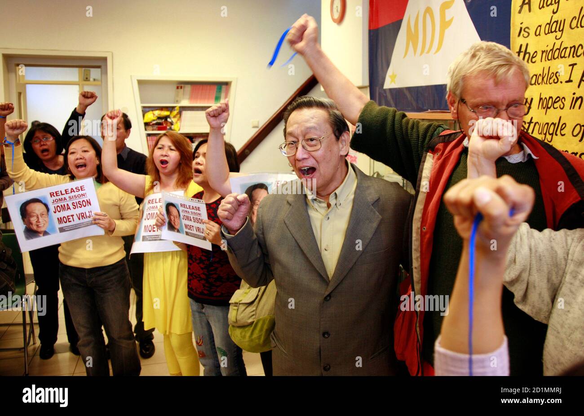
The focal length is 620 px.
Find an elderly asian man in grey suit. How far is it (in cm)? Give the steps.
Position in the image: (323, 253)
Opposite edges: (307, 96), (339, 374)
Apparent size = √((339 − 307)² + (374 − 96)²) = 280 px
Physical size ≈ 83.8 cm
Depth = focal length × physical size / apparent size = 620 × 83.8 / 280 = 185.6 cm
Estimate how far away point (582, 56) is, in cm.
185.9
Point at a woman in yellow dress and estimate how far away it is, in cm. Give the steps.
Position in the image: (162, 264)
Opposite edges: (118, 110), (181, 374)
Apparent size = √((181 − 118)² + (374 − 110)²) = 271 px
Physical size ≈ 113.6 cm
Depth = focal length × physical size / apparent size = 620 × 113.6 / 271 = 259.9 cm
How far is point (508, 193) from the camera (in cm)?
105.8
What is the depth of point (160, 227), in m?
2.494
